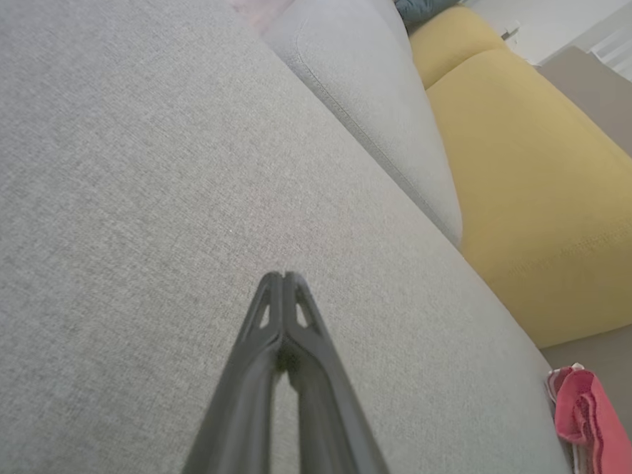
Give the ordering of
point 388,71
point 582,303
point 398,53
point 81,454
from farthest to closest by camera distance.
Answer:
point 398,53, point 388,71, point 582,303, point 81,454

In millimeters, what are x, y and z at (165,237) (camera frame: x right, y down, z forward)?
(-71, 0, 157)

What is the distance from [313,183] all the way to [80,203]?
172 millimetres

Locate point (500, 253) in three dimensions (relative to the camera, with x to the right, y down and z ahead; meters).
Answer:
(0.384, 0.036, 0.765)

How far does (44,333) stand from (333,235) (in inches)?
7.42

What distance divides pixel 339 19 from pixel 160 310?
85.8 centimetres

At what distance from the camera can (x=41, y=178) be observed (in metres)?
0.13

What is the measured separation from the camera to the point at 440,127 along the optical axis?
4.185 ft

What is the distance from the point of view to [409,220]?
1.330ft

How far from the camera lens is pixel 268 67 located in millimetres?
340

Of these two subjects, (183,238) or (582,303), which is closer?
(183,238)

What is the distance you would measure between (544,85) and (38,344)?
4.517 feet

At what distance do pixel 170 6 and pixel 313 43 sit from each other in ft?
1.32

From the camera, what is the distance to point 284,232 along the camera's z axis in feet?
0.72

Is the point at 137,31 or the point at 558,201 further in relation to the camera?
the point at 558,201

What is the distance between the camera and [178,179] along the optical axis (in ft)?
0.58

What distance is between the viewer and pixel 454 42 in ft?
5.54

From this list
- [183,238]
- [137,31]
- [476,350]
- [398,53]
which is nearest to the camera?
[183,238]

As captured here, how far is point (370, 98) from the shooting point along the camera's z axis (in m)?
0.66

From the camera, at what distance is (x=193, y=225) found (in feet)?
0.56

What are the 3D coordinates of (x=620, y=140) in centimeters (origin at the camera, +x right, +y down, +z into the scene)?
(92.0, -29.1, 111.9)

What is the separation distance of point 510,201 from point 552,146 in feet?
0.58

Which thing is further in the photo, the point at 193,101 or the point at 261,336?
the point at 193,101
